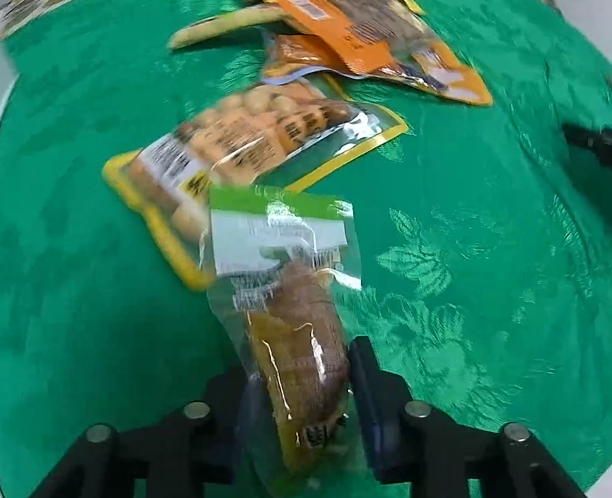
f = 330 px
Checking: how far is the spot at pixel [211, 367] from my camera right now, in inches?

5.0 inches

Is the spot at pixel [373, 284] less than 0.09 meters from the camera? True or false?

false

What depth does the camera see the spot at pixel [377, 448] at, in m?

0.068 meters

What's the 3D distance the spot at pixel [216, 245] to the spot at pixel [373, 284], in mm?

70 millimeters

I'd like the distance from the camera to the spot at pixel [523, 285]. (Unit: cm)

14.9 centimeters

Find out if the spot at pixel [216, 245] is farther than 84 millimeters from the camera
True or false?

true

